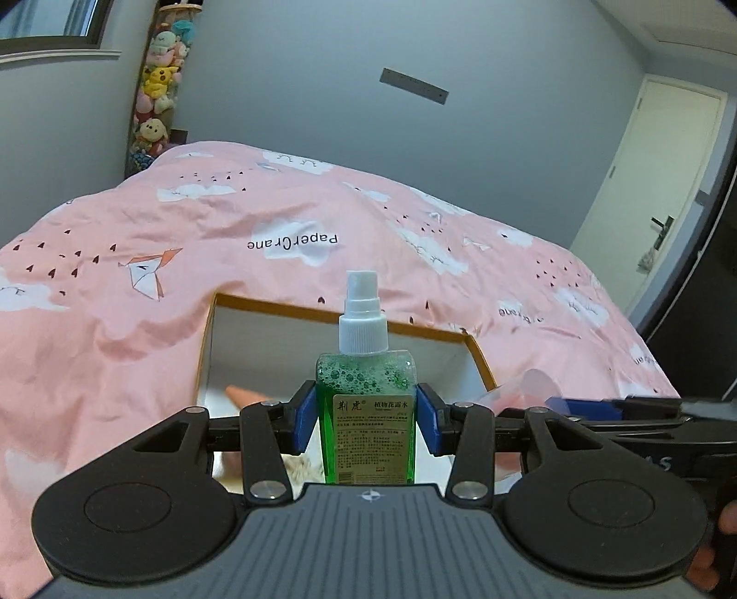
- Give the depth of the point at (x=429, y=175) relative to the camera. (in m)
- 2.12 meters
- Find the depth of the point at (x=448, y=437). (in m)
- 0.10 meters
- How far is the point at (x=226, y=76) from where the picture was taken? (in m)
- 1.58 meters
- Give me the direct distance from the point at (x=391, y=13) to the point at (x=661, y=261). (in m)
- 2.30 meters
